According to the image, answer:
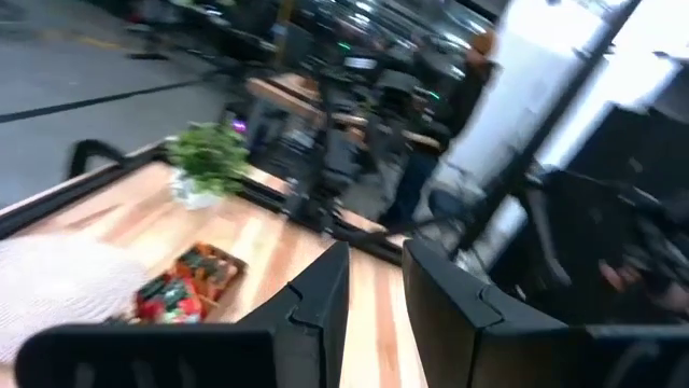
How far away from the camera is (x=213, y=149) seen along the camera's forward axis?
2.087 feet

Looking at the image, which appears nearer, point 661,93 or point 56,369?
point 56,369

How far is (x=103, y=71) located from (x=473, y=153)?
12.294 feet

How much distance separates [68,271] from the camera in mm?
429

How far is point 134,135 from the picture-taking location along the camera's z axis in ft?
8.180

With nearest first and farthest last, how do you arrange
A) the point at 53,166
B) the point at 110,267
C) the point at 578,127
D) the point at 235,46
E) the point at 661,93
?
the point at 110,267
the point at 53,166
the point at 661,93
the point at 578,127
the point at 235,46

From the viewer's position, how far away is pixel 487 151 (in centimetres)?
378.6

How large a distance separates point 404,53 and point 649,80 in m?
3.004

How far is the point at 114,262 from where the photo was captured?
0.472m

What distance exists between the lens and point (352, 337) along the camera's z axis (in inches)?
22.60

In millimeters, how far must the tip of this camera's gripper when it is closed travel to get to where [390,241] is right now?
811

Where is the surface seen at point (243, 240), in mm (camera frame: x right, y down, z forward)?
(-196, 83, 664)

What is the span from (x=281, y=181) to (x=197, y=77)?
3.945 meters

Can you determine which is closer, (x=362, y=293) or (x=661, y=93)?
(x=362, y=293)

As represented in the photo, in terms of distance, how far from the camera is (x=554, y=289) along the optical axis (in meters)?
0.854

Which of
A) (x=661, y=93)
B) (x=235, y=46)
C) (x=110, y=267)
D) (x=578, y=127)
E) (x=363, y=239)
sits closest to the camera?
(x=110, y=267)

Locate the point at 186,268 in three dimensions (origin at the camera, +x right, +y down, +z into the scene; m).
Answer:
(-0.203, 0.091, 0.440)

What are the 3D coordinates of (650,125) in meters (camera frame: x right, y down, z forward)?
(1.980, -0.467, 2.249)

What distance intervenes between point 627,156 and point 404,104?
2.486 meters

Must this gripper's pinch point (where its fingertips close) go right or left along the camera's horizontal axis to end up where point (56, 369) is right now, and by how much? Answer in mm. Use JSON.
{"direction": "left", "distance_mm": 40}

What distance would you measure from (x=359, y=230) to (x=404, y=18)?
417.1 centimetres

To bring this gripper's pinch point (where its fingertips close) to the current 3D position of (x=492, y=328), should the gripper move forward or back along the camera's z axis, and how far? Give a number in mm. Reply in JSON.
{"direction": "back", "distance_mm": 53}

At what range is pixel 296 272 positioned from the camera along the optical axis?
0.657 m

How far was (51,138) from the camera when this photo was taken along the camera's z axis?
203.0 cm

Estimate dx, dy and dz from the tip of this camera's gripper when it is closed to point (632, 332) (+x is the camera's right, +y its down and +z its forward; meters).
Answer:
(0.019, -0.005, -0.075)

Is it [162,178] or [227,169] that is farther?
[162,178]

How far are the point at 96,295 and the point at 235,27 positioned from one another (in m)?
4.224
